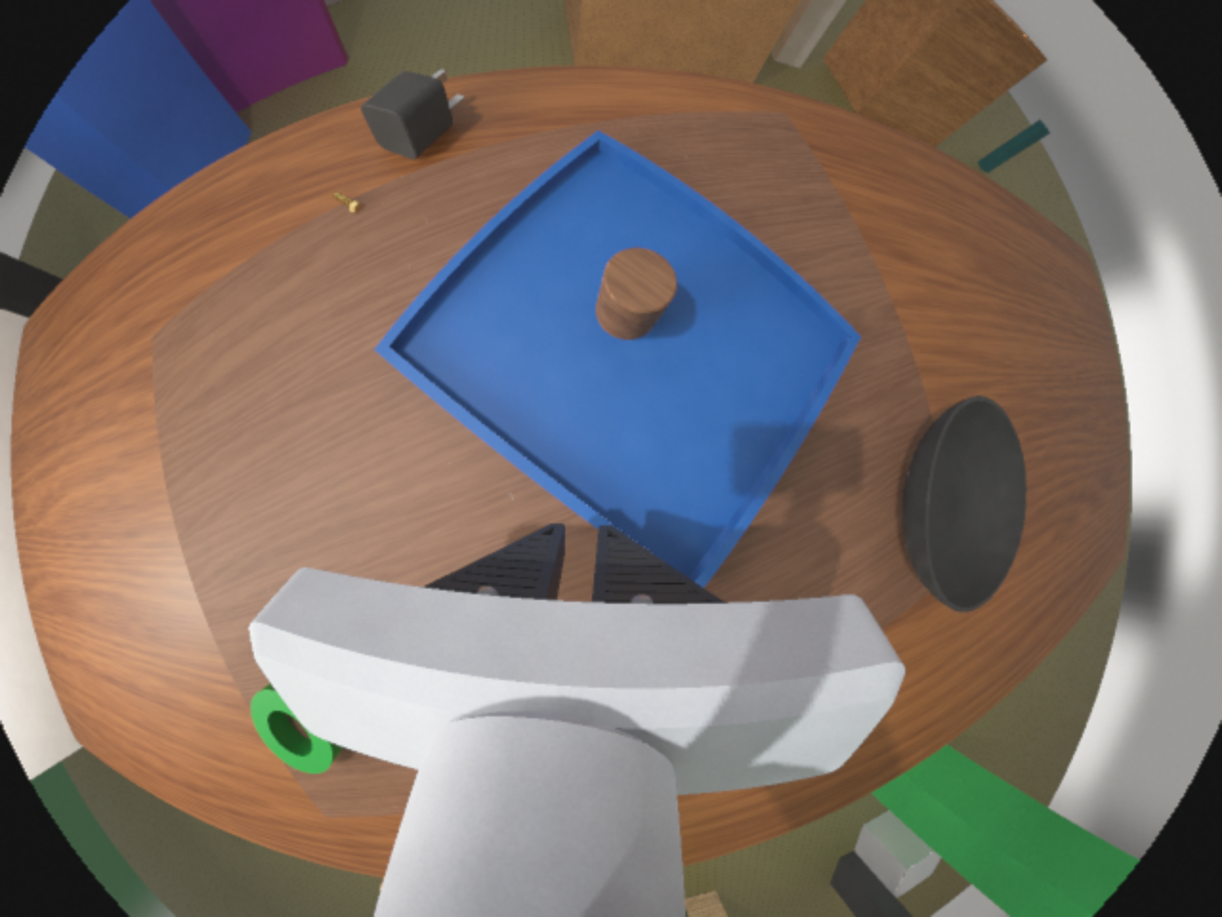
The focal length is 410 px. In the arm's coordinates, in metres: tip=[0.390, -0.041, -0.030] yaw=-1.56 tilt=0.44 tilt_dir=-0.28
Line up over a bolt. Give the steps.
Bolt: at (348, 203)
Where the gripper would land: (575, 519)
Offset right in the picture ≈ -0.139 m
Offset up in the picture ≈ 0.168 m
Picture right, in the arm's axes = (cos(yaw), sin(yaw)) = (cos(-1.56), sin(-1.56)) = (0.011, -1.000)
Picture up, in the arm's axes = (-sin(yaw), cos(yaw)) = (1.000, 0.011)
Move = offset right * picture right + offset up * picture up = -0.139 * (0.011, -1.000) + 0.168 * (1.000, 0.011) = (0.166, 0.141) m
New position = tip + move = (0.390, -0.041) + (0.166, 0.141) = (0.556, 0.100) m
Distance to move = sqrt(0.166^2 + 0.141^2) = 0.218 m
Lined up before the move (within 0.02 m)? 0.218 >= 0.02, so no
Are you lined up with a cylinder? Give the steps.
Cylinder: at (634, 293)
Where the gripper would land: (575, 519)
Offset right in the picture ≈ 0.018 m
Offset up in the picture ≈ 0.092 m
Picture right, in the arm's axes = (cos(yaw), sin(yaw)) = (cos(-1.56), sin(-1.56)) = (0.011, -1.000)
Picture up, in the arm's axes = (-sin(yaw), cos(yaw)) = (1.000, 0.011)
Move = offset right * picture right + offset up * picture up = 0.018 * (0.011, -1.000) + 0.092 * (1.000, 0.011) = (0.092, -0.017) m
New position = tip + move = (0.390, -0.041) + (0.092, -0.017) = (0.482, -0.058) m
Distance to move = sqrt(0.092^2 + (-0.017)^2) = 0.094 m
Lined up (within 0.02 m)? 0.094 >= 0.02, so no
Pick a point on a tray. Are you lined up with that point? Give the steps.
Tray: at (650, 400)
Where the gripper would land: (575, 519)
Offset right in the picture ≈ 0.033 m
Offset up in the picture ≈ 0.056 m
Picture right, in the arm's axes = (cos(yaw), sin(yaw)) = (cos(-1.56), sin(-1.56)) = (0.011, -1.000)
Picture up, in the arm's axes = (-sin(yaw), cos(yaw)) = (1.000, 0.011)
Move = offset right * picture right + offset up * picture up = 0.033 * (0.011, -1.000) + 0.056 * (1.000, 0.011) = (0.056, -0.032) m
New position = tip + move = (0.390, -0.041) + (0.056, -0.032) = (0.446, -0.073) m
Distance to move = sqrt(0.056^2 + (-0.032)^2) = 0.064 m
Lined up (within 0.02 m)? 0.064 >= 0.02, so no
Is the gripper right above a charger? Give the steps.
Charger: at (411, 113)
Where the gripper would land: (575, 519)
Offset right in the picture ≈ -0.100 m
Offset up in the picture ≈ 0.204 m
Picture right, in the arm's axes = (cos(yaw), sin(yaw)) = (cos(-1.56), sin(-1.56)) = (0.011, -1.000)
Picture up, in the arm's axes = (-sin(yaw), cos(yaw)) = (1.000, 0.011)
Move = offset right * picture right + offset up * picture up = -0.100 * (0.011, -1.000) + 0.204 * (1.000, 0.011) = (0.203, 0.102) m
New position = tip + move = (0.390, -0.041) + (0.203, 0.102) = (0.593, 0.061) m
Distance to move = sqrt(0.203^2 + 0.102^2) = 0.227 m
Lined up (within 0.02 m)? 0.227 >= 0.02, so no
